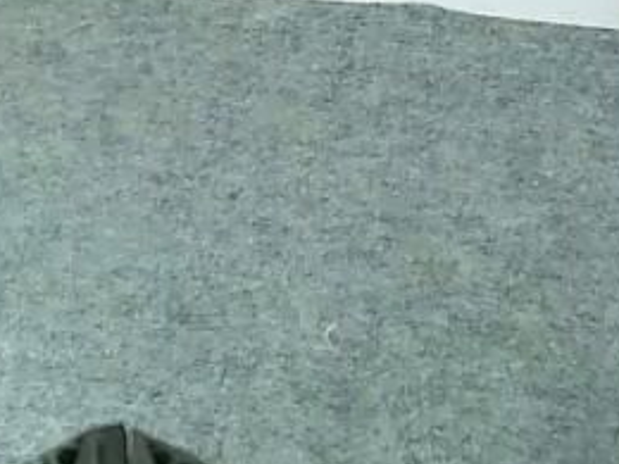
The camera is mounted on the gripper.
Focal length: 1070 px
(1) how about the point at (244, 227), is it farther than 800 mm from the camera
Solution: nope
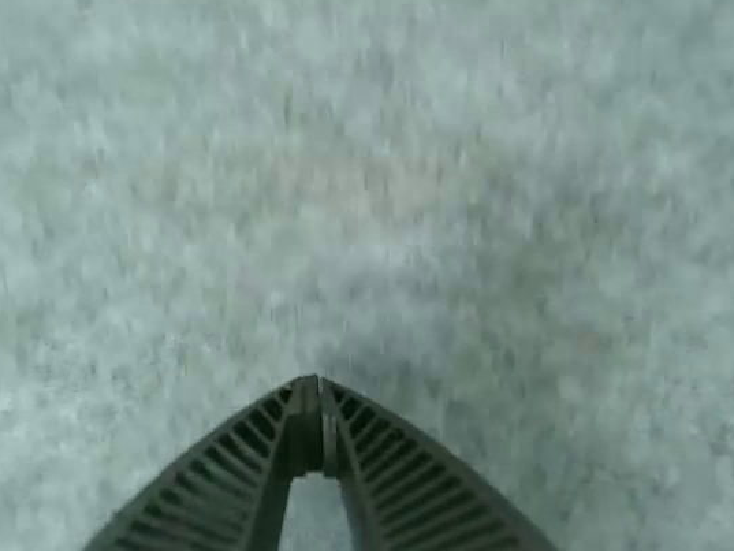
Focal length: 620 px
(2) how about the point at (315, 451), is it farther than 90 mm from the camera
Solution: yep
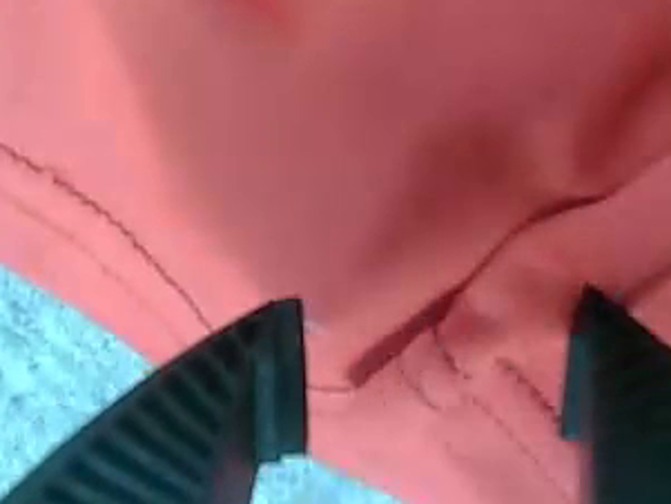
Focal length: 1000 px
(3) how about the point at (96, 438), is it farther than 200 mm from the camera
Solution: nope
